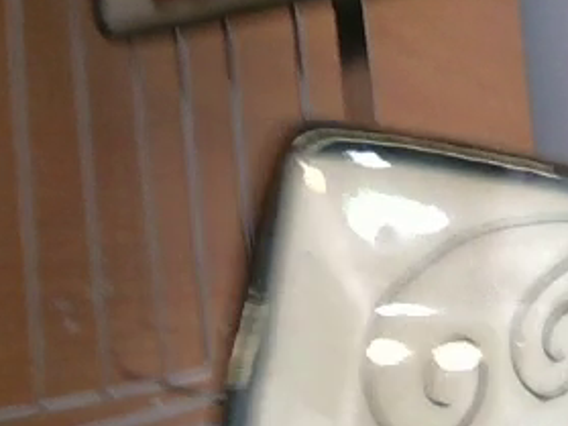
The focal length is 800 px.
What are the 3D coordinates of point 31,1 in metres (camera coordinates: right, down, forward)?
(-0.103, -0.087, 0.328)

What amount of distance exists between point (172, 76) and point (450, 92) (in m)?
0.328

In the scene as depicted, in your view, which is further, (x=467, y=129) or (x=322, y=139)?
(x=467, y=129)

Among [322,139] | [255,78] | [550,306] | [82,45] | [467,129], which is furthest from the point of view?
[467,129]

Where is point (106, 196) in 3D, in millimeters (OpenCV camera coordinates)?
(-77, -7, 346)

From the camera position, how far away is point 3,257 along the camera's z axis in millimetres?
300

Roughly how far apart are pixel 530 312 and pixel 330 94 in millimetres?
337

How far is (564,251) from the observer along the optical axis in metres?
0.186

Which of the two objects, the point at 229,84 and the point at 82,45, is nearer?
the point at 82,45

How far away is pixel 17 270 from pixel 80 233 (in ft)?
0.116

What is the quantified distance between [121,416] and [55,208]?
0.092 meters

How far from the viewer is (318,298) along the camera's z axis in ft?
0.479

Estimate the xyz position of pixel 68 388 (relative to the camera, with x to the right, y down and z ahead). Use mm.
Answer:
(-87, 70, 315)

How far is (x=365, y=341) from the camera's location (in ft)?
0.509

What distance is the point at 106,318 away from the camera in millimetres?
336

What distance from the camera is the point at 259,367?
0.139 meters

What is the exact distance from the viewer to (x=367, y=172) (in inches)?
5.83

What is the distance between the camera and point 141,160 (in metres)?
0.365

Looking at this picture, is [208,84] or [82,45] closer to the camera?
[82,45]

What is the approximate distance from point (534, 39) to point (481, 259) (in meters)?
0.752

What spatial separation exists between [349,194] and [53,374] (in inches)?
8.05

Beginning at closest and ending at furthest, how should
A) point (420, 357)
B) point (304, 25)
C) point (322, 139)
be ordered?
1. point (322, 139)
2. point (420, 357)
3. point (304, 25)

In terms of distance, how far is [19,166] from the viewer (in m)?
0.312
